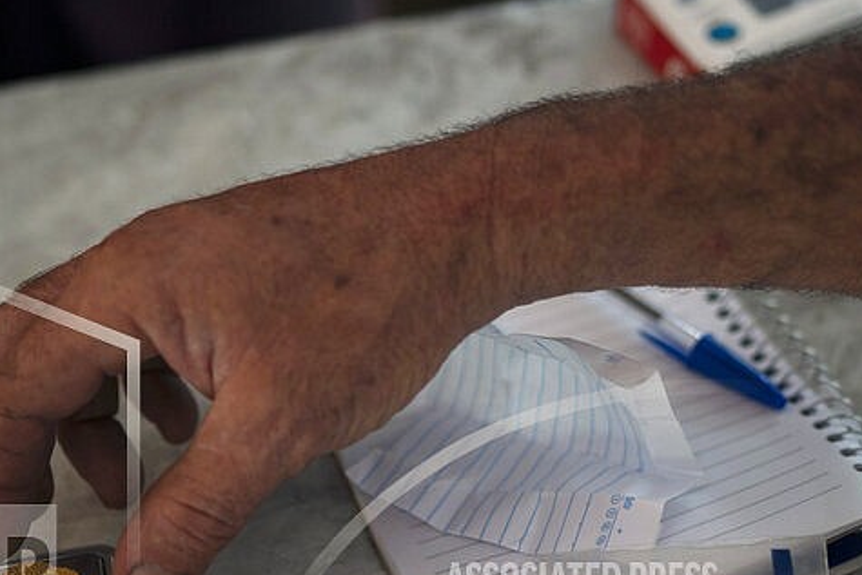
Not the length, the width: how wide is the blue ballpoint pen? 1.2cm
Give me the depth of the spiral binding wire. 61.6cm
